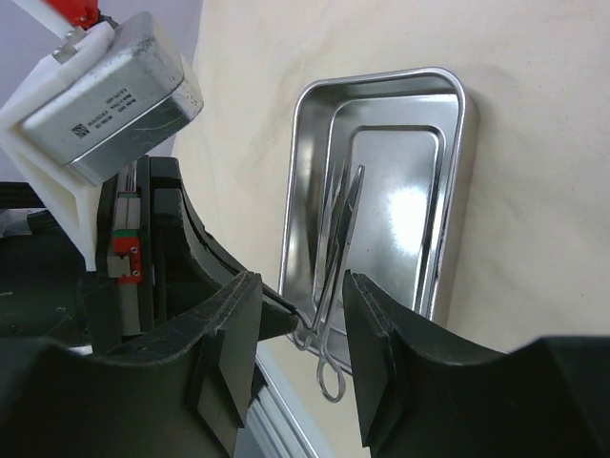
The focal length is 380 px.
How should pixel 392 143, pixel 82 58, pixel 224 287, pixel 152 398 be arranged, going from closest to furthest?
pixel 152 398 → pixel 82 58 → pixel 224 287 → pixel 392 143

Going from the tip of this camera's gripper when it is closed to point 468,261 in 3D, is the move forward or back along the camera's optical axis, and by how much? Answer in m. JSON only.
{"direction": "forward", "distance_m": 0.127}

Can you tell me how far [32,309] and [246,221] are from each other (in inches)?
13.34

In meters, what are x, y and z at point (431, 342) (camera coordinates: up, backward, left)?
(-0.023, -0.076, -0.026)

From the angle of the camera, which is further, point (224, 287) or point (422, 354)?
point (224, 287)

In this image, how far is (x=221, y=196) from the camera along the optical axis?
1.659 feet

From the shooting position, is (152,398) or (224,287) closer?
(152,398)

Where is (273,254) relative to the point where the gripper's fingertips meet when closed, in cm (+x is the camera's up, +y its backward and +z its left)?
(-1.2, -28.6, 3.2)

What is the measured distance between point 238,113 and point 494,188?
31.9cm

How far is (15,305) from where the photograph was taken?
0.432 ft

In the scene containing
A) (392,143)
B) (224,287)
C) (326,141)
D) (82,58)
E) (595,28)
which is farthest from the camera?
(326,141)

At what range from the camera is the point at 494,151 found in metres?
0.259

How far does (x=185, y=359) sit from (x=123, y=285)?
0.272ft

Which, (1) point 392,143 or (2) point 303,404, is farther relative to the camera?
(2) point 303,404

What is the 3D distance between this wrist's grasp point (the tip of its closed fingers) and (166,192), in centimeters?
6.2

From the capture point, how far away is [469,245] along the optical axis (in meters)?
0.275

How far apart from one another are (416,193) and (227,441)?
9.87 inches

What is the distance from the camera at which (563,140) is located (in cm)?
22.9

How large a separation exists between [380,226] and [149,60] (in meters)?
0.261

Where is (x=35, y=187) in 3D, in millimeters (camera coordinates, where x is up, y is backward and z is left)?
(11, -106, 76)

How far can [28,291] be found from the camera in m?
0.133

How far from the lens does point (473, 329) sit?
0.276 meters

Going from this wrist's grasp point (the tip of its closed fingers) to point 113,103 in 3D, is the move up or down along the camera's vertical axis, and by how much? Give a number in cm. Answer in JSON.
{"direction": "up", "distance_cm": 5.1}

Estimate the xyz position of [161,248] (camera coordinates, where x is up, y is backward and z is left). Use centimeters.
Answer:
(-0.8, -14.4, 5.4)

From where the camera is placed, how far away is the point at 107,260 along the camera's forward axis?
0.123 meters

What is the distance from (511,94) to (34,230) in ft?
0.918

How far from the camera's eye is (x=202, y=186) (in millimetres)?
540
